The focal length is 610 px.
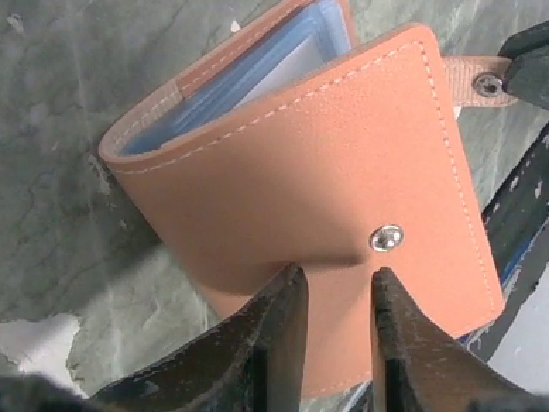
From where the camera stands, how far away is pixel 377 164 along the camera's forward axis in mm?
135

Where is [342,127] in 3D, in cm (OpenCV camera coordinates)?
(1.5, -1.6, 12.7)

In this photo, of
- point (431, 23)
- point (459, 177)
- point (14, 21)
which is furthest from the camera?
point (431, 23)

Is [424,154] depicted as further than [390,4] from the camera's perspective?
No

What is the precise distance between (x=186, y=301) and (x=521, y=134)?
0.214 metres

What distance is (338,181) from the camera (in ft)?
0.444

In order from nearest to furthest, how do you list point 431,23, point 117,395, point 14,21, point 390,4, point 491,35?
point 117,395, point 14,21, point 390,4, point 431,23, point 491,35

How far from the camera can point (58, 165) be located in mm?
133

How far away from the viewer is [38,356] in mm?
144

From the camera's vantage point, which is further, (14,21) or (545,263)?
(545,263)

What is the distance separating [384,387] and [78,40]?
0.090 metres

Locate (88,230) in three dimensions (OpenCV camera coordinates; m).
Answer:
(-0.040, 0.005, 0.142)

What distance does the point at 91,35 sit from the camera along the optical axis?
0.420 feet

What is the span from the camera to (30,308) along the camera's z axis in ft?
0.454

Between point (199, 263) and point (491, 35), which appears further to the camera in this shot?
point (491, 35)

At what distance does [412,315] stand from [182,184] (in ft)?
0.182

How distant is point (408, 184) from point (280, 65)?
0.158 feet

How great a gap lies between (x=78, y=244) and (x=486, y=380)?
9.6cm

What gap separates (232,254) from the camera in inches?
5.67

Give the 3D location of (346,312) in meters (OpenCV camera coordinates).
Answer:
(0.020, 0.029, 0.163)

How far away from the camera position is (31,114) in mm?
125

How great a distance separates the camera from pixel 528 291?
385 mm
